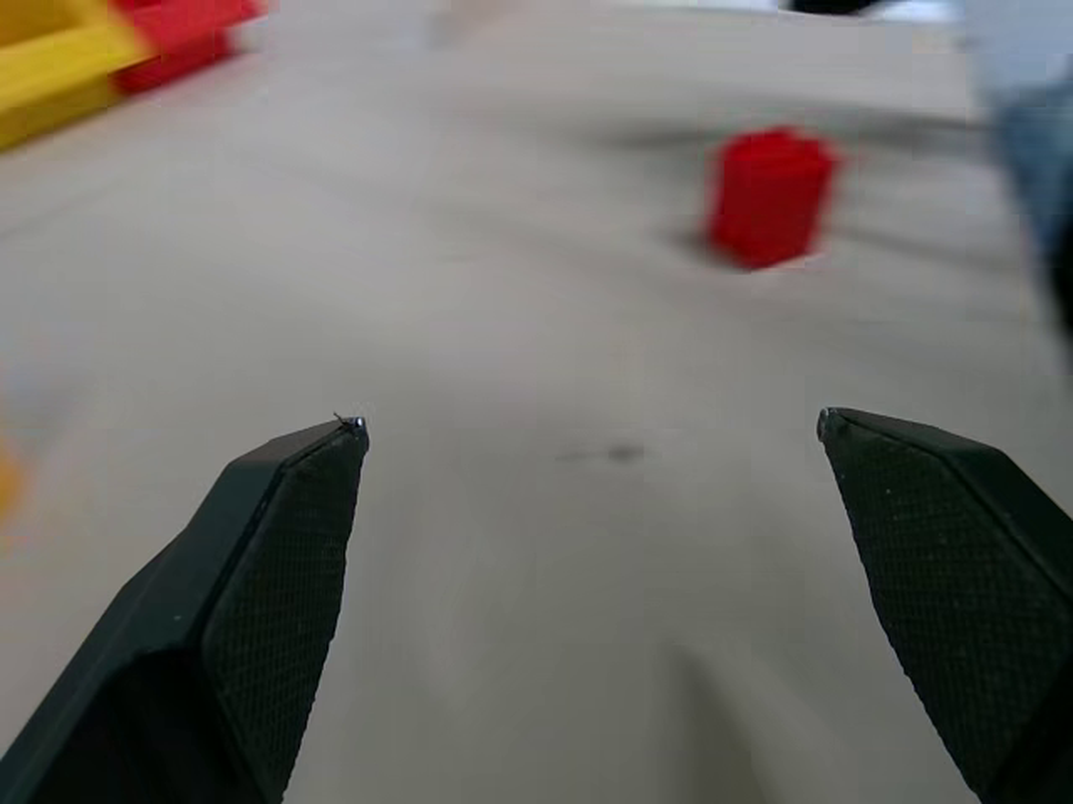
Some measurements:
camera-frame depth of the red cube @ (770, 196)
I'd say 21.8 centimeters.

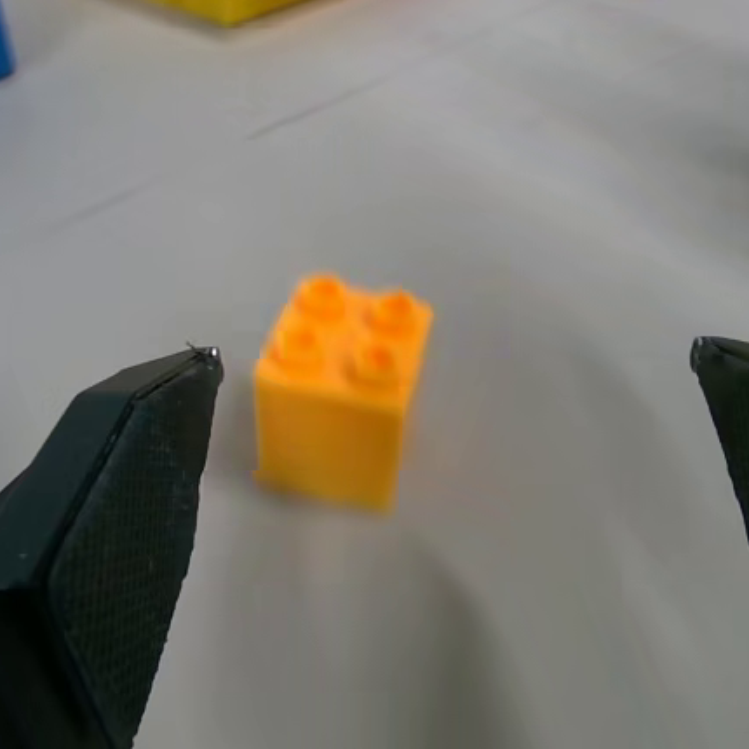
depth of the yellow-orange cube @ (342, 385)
I'd say 13.2 centimeters.

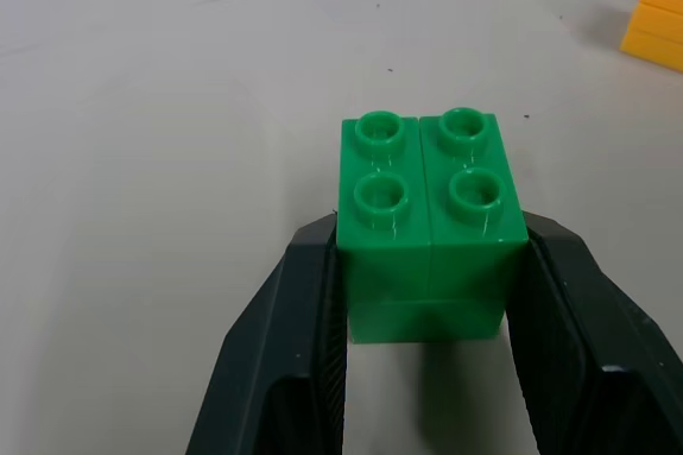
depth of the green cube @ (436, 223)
I'd say 7.9 centimeters.

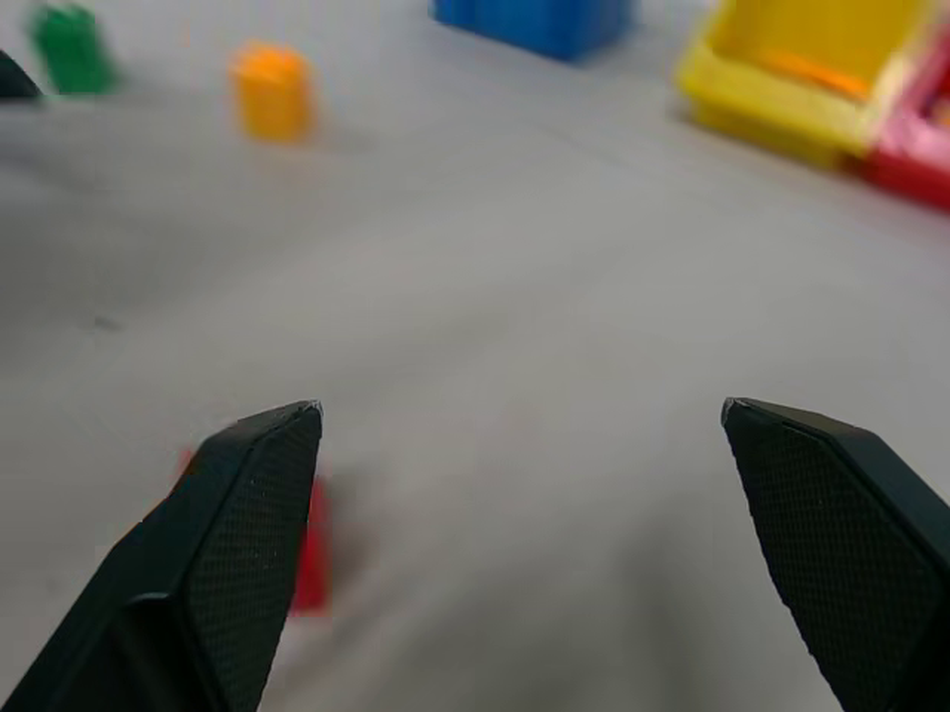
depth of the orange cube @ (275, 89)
I'd say 30.9 centimeters.

